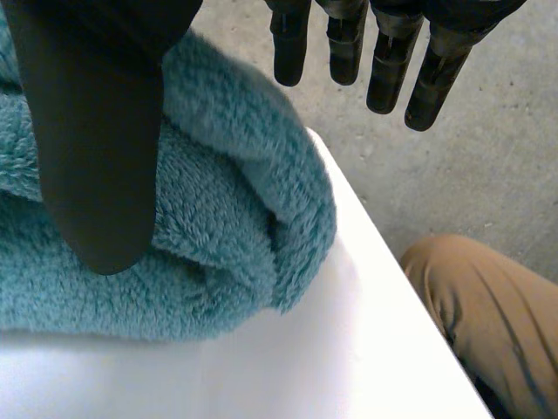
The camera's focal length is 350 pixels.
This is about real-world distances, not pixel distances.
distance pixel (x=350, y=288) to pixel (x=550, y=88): 0.585 m
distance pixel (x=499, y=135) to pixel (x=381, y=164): 0.207 m
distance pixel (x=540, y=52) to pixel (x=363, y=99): 0.277 m
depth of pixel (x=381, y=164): 0.595 m
